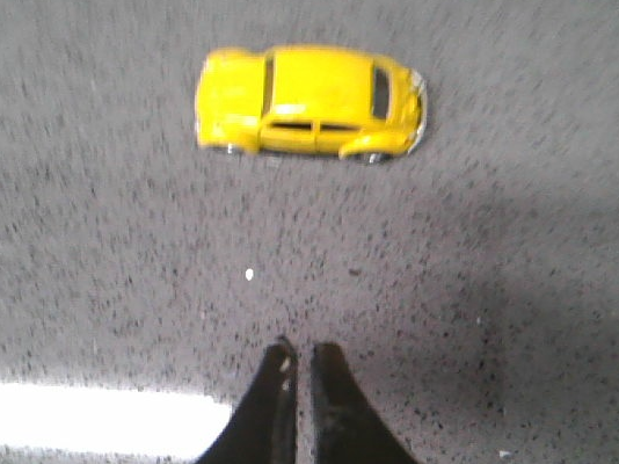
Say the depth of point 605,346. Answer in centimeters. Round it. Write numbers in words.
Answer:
Twenty-six centimetres
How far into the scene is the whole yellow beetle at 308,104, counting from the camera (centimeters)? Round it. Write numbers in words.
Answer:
Twenty-five centimetres
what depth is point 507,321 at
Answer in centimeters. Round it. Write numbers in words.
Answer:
Twenty-six centimetres
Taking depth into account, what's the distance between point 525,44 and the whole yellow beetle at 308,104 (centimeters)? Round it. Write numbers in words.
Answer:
Thirteen centimetres
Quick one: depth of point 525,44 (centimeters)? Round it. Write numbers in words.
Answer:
Twenty-nine centimetres
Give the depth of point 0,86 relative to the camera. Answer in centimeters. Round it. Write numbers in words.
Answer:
Twenty-nine centimetres
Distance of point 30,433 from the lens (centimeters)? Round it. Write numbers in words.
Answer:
Twenty-six centimetres
